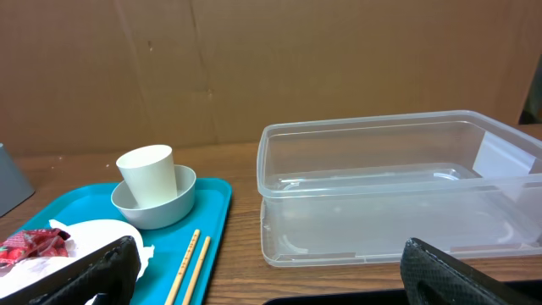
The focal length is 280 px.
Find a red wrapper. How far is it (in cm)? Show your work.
Location: (35, 242)
Edge pixels: (31, 231), (35, 256)
Apparent size = √((35 − 31)² + (256 − 231)²) = 25 px
Physical size ≈ 3.1 cm
Distance from the camera = focal length × physical size / apparent size = 280 × 3.1 / 25 = 34.7 cm
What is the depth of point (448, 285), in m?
0.070
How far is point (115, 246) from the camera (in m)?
0.083
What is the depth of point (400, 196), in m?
0.263
